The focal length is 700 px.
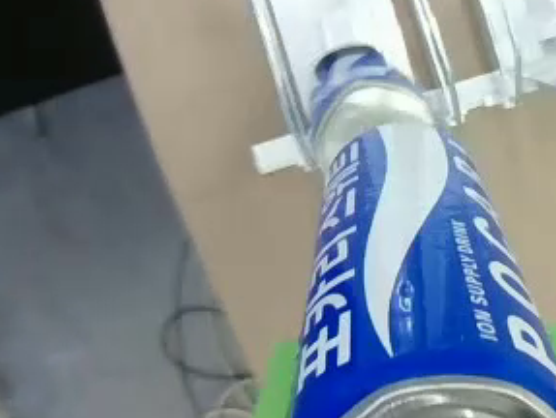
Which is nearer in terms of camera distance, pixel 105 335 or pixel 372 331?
pixel 372 331

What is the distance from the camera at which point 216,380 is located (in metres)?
1.47

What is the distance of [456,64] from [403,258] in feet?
0.92

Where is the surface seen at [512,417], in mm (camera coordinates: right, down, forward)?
(35, 33, 100)

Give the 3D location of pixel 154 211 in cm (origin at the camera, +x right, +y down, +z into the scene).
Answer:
(-25.1, 0.7, 139.6)

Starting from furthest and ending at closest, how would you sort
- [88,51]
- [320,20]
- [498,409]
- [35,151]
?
1. [35,151]
2. [88,51]
3. [320,20]
4. [498,409]

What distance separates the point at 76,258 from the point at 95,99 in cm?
33.2

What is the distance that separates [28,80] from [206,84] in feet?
2.05

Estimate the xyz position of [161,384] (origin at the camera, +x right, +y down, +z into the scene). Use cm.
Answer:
(-26.0, 37.7, 148.3)

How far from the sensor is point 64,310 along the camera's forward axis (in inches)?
57.92

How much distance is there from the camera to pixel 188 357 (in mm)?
1460

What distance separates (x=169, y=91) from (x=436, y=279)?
12.29 inches

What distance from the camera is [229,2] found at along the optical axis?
39.4cm

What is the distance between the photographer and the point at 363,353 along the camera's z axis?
0.370 ft

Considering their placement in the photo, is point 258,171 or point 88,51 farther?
point 88,51

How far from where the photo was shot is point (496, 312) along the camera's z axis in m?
0.12

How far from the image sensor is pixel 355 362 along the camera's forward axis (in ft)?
0.37

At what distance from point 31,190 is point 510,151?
1.21 meters

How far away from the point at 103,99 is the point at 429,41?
3.509ft

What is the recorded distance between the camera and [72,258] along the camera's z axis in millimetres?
1441

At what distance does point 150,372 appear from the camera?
148.0 centimetres

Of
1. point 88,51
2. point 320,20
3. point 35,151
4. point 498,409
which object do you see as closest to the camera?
point 498,409

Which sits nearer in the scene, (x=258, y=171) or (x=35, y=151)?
(x=258, y=171)
